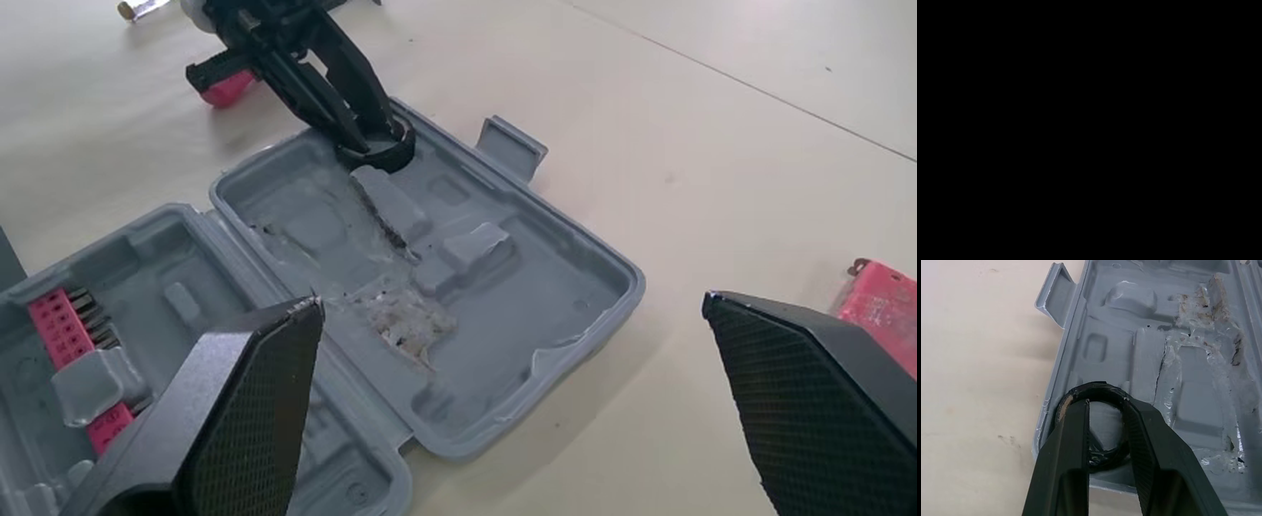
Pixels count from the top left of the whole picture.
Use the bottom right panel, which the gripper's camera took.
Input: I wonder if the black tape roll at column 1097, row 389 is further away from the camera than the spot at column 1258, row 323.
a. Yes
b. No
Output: b
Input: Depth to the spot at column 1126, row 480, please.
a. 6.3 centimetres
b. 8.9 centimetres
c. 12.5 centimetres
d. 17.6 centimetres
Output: b
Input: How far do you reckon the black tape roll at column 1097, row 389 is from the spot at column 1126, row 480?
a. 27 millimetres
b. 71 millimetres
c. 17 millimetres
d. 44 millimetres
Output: d
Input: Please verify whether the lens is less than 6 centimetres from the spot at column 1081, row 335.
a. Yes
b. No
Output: b
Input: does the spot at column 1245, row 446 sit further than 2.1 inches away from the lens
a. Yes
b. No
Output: a
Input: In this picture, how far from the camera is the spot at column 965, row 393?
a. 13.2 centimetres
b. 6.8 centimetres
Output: a
